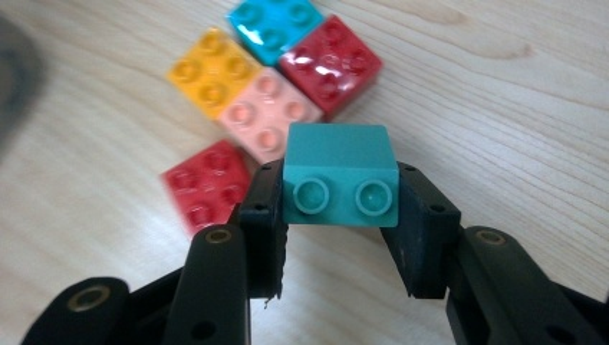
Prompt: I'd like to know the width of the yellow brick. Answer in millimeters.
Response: 31 millimetres

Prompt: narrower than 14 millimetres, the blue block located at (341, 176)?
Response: no

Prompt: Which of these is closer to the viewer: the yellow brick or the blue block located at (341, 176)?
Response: the blue block

